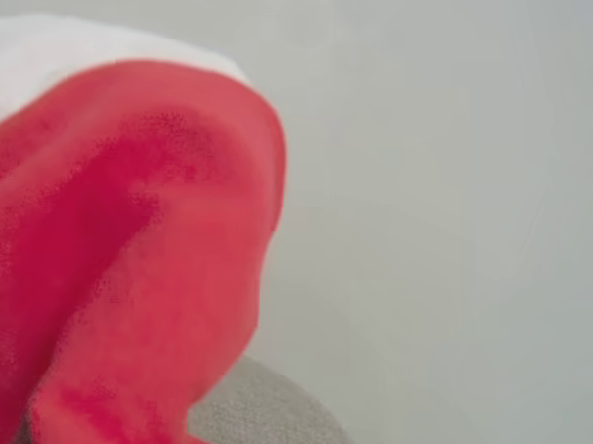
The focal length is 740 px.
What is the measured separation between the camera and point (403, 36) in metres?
0.34

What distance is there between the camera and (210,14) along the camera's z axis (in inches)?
12.81

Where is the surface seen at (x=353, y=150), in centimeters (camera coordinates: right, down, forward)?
(2.4, -3.2, 37.9)

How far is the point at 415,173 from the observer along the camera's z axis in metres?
0.39

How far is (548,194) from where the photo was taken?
409 millimetres

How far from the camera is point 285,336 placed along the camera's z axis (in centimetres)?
46.7

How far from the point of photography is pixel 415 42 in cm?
34.8

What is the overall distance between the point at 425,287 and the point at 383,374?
7.8cm

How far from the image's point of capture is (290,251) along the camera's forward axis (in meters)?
0.42

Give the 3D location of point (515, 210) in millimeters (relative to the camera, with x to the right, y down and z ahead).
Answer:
(106, -3, 414)

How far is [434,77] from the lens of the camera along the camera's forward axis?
360mm

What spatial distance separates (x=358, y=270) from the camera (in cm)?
43.3

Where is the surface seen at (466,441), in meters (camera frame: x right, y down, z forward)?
(0.121, 0.157, 0.552)
